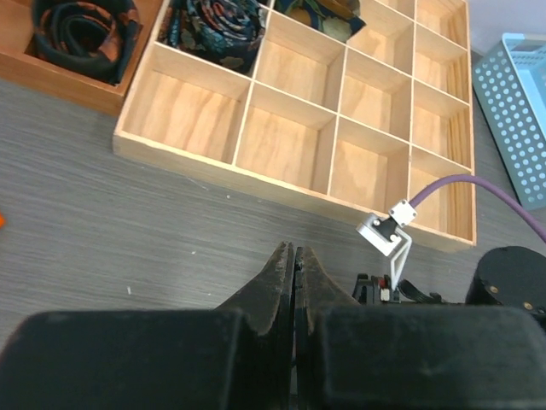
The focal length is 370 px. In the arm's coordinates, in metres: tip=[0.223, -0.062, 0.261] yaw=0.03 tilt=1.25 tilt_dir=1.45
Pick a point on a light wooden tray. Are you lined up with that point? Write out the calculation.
Light wooden tray: pixel (325, 134)
Going straight down, the gripper lands at: (193, 302)
Offset right in the image ≈ 0.136 m
Offset up in the image ≈ 0.203 m
Image right, in the arm's axes = (cos(yaw), sin(yaw)) = (cos(0.03), sin(0.03)) = (1.000, 0.030)
Image up, in the arm's axes = (-sin(yaw), cos(yaw)) = (-0.030, 1.000)
Move = offset right × image right + offset up × image up = 0.136 × (1.000, 0.030) + 0.203 × (-0.030, 1.000) = (0.130, 0.207) m
Goal = tip + move = (0.223, -0.062) + (0.130, 0.207) = (0.353, 0.145) m
Distance to move = √(0.130² + 0.207²) = 0.244 m
Lined up (within 0.02 m)? 0.244 ≥ 0.02, so no
